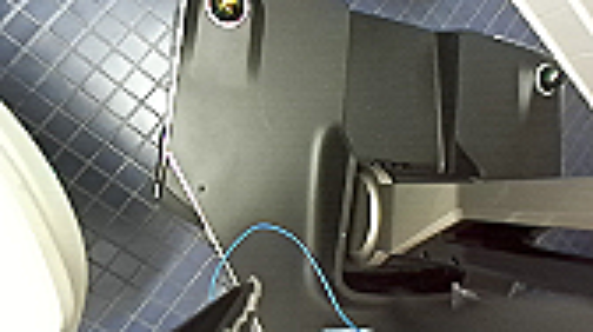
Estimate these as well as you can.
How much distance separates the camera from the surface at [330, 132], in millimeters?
around 422 mm
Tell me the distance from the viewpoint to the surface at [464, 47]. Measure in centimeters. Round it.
around 49 cm
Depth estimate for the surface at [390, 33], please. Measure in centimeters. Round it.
around 51 cm
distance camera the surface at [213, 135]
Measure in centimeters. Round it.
around 39 cm
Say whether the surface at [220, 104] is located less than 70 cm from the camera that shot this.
yep
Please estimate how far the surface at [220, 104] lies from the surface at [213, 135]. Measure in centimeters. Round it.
around 4 cm
